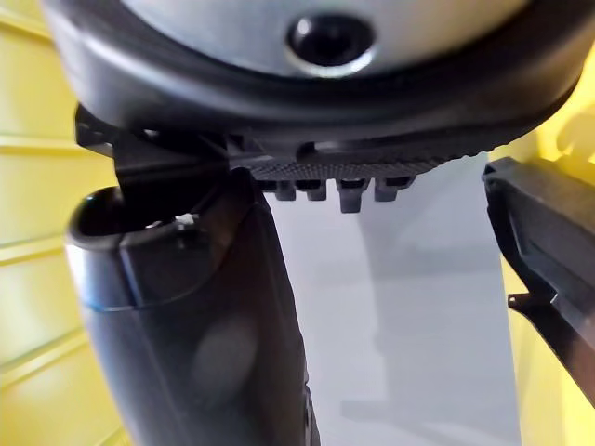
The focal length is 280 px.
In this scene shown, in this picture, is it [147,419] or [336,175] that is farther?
[336,175]

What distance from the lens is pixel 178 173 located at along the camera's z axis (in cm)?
6.4

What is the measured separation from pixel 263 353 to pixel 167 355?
0.073 feet

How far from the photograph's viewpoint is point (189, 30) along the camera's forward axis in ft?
0.15

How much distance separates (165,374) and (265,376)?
0.077 ft

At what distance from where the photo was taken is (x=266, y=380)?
0.07m

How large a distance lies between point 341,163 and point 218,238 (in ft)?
0.13

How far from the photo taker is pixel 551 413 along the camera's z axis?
3.57 inches

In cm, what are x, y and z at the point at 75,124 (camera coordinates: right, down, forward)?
(-5.2, -2.3, 6.3)

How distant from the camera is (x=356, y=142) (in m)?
0.07

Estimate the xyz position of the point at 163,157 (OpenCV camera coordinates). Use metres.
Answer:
(-0.032, -0.016, 0.063)

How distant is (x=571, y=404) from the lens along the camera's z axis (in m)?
0.08

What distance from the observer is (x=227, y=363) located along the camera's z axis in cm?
6.2

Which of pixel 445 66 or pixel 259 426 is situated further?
pixel 259 426

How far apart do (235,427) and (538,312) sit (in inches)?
3.79

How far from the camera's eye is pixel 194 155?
65 mm

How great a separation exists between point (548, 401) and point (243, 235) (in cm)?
11.3

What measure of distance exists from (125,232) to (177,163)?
0.062ft

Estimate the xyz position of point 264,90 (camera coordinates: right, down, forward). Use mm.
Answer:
(-7, -25, 51)

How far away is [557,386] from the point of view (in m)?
0.09

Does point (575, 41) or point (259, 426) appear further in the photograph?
point (259, 426)
